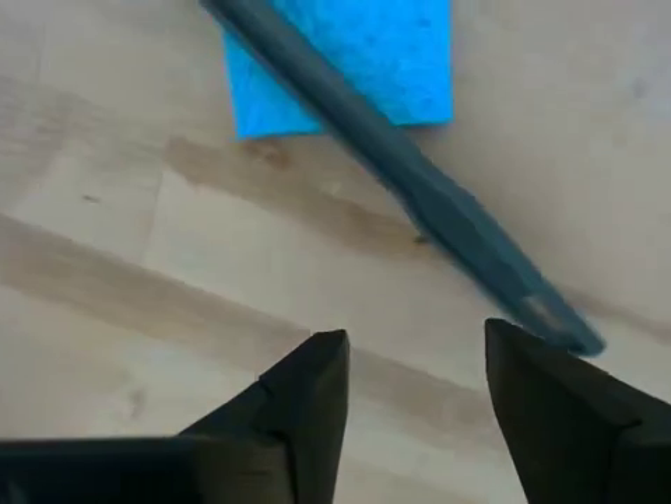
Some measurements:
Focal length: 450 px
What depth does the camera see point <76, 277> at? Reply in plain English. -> Maybe 164mm.
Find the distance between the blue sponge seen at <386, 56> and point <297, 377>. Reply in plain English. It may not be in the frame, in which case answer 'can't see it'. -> Roughly 82mm.
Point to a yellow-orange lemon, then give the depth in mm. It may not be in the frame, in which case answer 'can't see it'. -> can't see it
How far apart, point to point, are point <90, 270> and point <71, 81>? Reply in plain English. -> Roughly 61mm.
